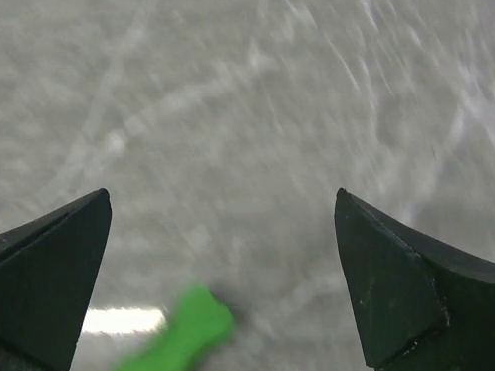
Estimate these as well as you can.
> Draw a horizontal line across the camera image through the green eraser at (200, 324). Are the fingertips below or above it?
Above.
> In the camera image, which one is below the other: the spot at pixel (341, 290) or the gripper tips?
The spot at pixel (341, 290).
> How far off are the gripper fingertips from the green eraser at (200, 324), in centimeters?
10.8 cm.
